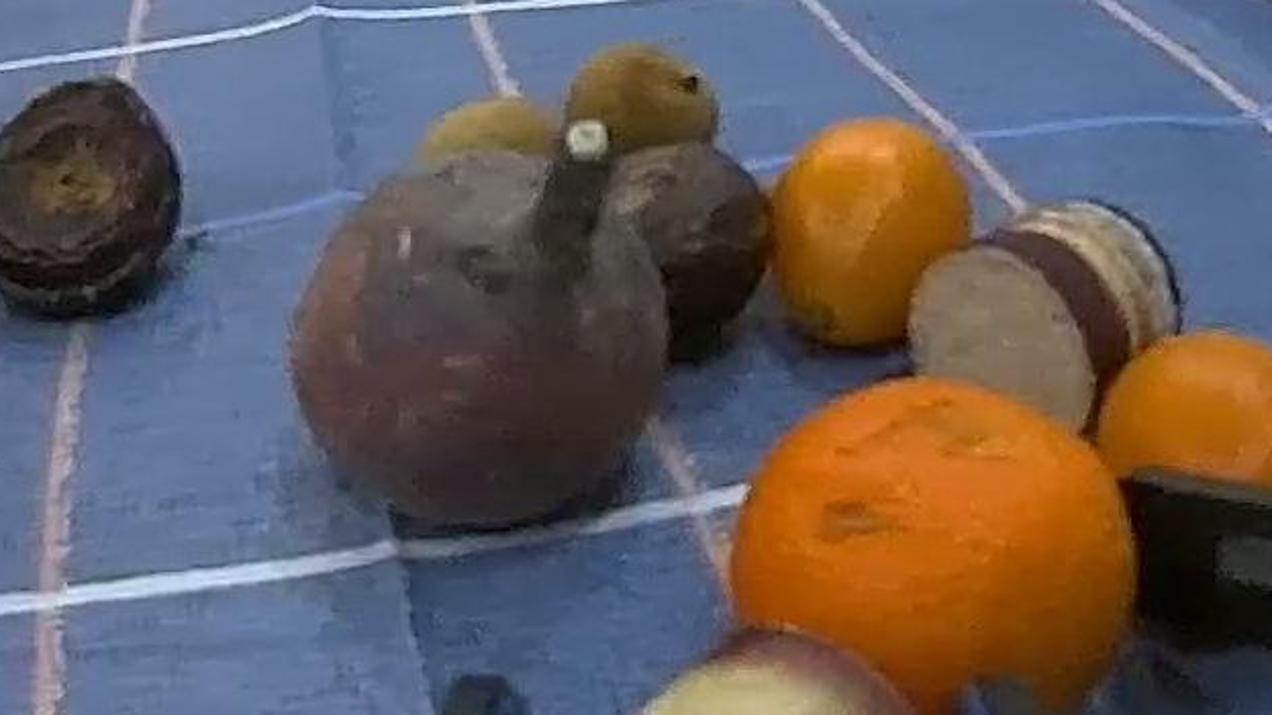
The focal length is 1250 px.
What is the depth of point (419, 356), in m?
0.141
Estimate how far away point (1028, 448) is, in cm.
13.6
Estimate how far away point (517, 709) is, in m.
0.112
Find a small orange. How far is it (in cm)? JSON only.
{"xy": [936, 532], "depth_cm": 12.7}
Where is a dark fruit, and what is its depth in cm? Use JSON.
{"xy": [74, 219], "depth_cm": 18.6}
